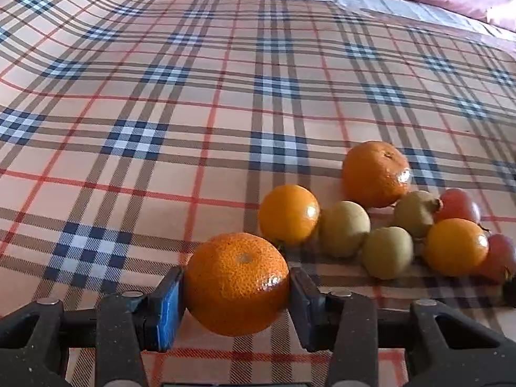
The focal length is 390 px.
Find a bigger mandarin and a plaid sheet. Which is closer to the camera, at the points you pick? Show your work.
Bigger mandarin: pixel (235, 282), depth ≈ 12.8 cm
Plaid sheet: pixel (86, 123), depth ≈ 27.1 cm
Compare the depths: 12.8 < 27.1
Closer to the camera: bigger mandarin
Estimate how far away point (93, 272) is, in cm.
18.2
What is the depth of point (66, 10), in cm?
41.2
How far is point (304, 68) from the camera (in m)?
0.373
